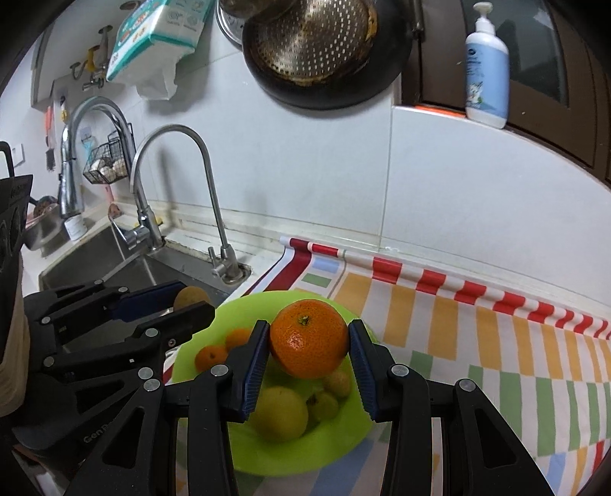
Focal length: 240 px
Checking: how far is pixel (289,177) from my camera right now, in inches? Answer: I'd estimate 13.6 inches.
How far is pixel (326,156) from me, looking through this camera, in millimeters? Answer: Depth: 300 millimeters.
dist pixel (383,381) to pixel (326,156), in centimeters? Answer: Just about 29.6 centimeters.
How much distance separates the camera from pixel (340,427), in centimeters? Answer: Somewhere near 16.6 centimeters.
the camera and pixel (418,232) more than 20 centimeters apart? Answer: yes
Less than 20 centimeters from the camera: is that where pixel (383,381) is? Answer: yes
